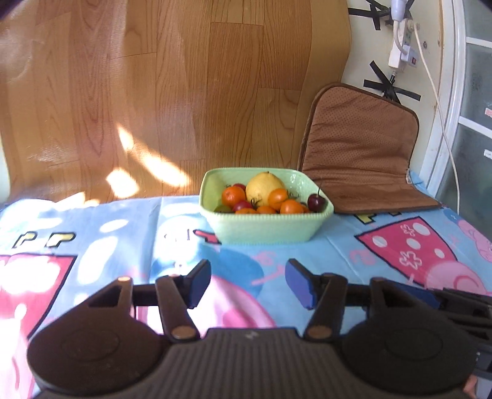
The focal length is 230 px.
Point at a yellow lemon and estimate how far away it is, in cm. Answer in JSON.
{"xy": [264, 184], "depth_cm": 33.4}
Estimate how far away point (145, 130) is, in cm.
36.2
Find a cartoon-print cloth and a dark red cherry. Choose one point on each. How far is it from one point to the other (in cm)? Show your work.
Cartoon-print cloth: at (338, 254), depth ≈ 28.1 cm
Dark red cherry: at (314, 202), depth ≈ 29.4 cm
Difference in the image plane ≈ 7.5 cm
Depth difference = 29.4 - 28.1 = 1.3 cm
Total distance = √(difference in the image plane² + depth difference²) = √(7.5² + 1.3²) = 7.6 cm
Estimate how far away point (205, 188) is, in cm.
32.7
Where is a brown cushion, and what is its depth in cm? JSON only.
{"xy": [359, 147], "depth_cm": 47.1}
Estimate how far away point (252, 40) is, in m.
0.30
